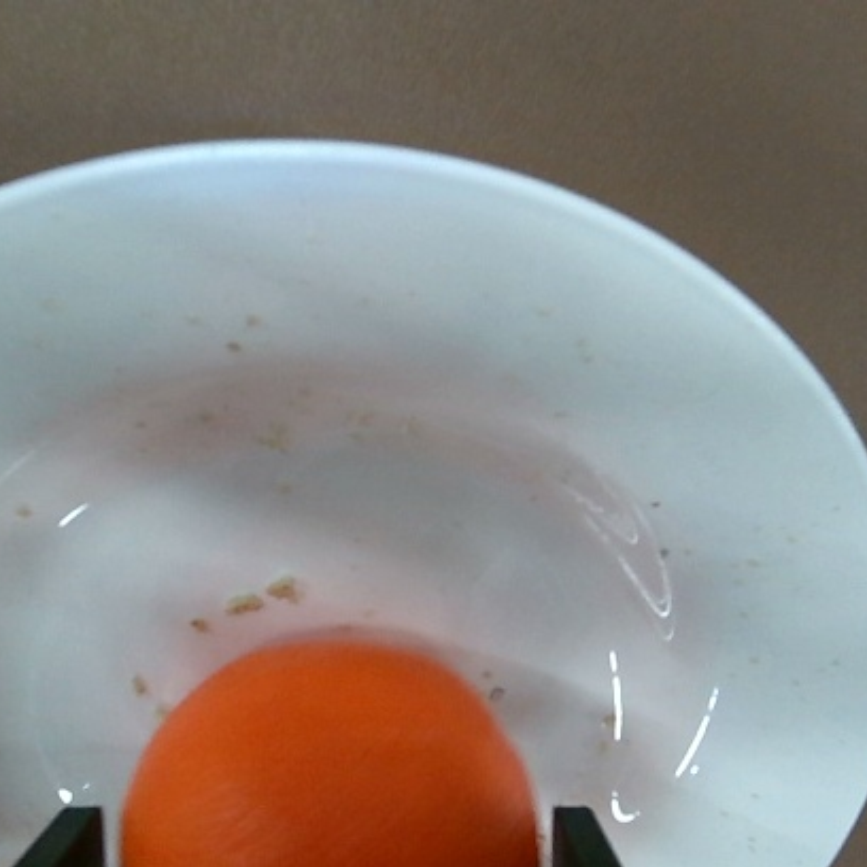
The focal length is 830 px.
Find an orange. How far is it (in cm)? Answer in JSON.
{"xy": [328, 855], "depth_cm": 11.6}
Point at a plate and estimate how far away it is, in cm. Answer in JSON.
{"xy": [145, 415], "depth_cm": 13.3}
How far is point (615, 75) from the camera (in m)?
0.134
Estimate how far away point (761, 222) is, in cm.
14.9
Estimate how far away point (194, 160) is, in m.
0.097
